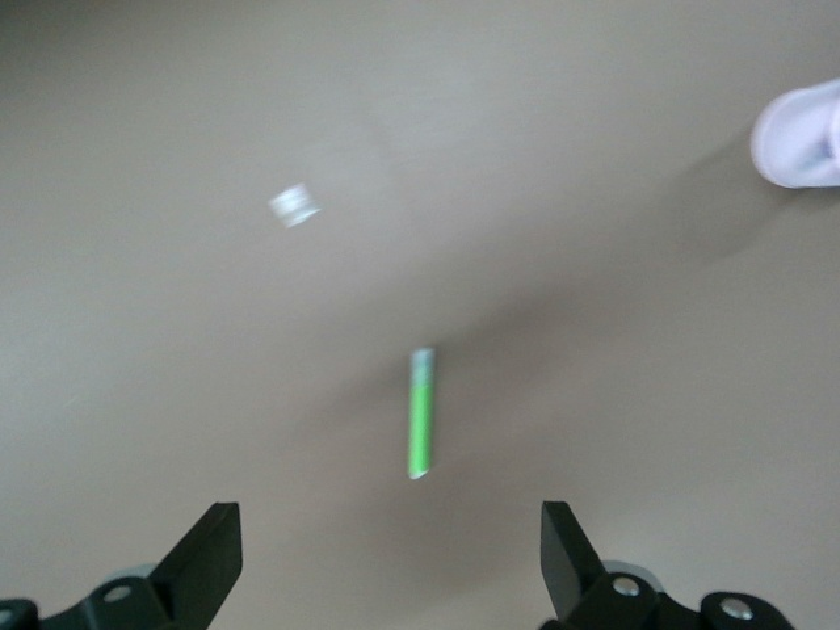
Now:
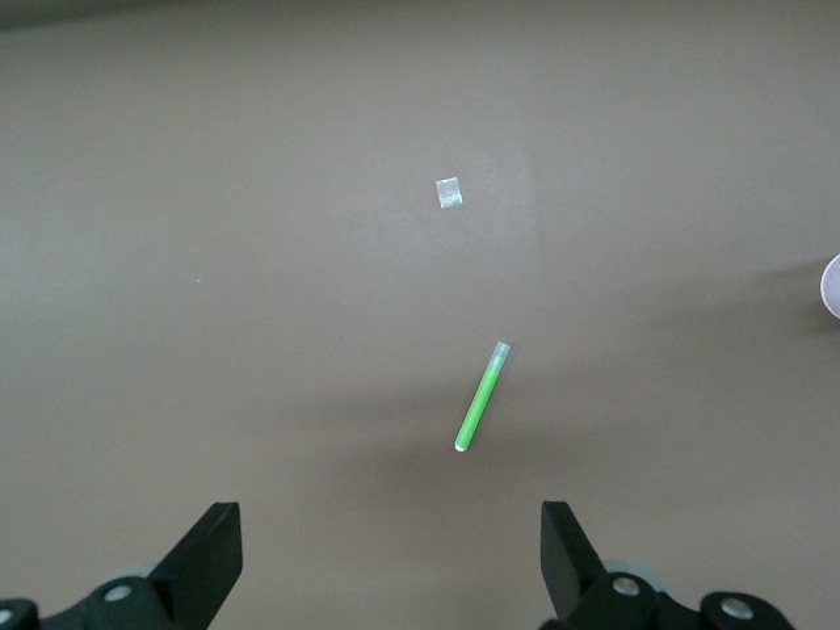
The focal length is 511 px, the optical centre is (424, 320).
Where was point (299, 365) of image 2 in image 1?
[217, 445]
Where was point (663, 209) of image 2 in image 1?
[548, 133]
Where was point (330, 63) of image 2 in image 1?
[96, 101]
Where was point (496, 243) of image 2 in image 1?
[372, 242]
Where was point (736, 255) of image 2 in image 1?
[651, 156]
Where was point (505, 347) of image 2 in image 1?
[426, 353]
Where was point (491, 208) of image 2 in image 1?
[350, 203]
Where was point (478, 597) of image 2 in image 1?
[494, 603]
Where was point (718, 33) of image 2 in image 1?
out of view
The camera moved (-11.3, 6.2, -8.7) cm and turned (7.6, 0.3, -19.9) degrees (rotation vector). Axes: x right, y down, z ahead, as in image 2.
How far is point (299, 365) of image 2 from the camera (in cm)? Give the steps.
Match in image 1: (217, 445)
Lens distortion: small
With the camera's turn undone = (217, 445) rotated by (-7.6, -0.3, 19.9) degrees = (164, 436)
Shift in x = 164 - 299 = -135 px
Pixels from centre = 164 - 424 = -260 px
Depth = (focal length * move right - pixels from centre * move ahead) / shift = (511 * (-11.3) - (-260) * (-8.7)) / (-135) = (-5774.3 - 2262) / (-135) = -8036.3 / (-135) = 59.5 cm
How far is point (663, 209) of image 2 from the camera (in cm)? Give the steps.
Match in image 1: (548, 133)
Lens distortion: small
With the camera's turn undone = (548, 133) rotated by (-7.6, -0.3, 19.9) degrees = (584, 256)
Shift in x = 584 - 663 = -79 px
Pixels from centre = 584 - 424 = 160 px
Depth = (focal length * move right - pixels from centre * move ahead) / shift = (511 * (-11.3) - 160 * (-8.7)) / (-79) = (-5774.3 - (-1392)) / (-79) = -4382.3 / (-79) = 55.5 cm
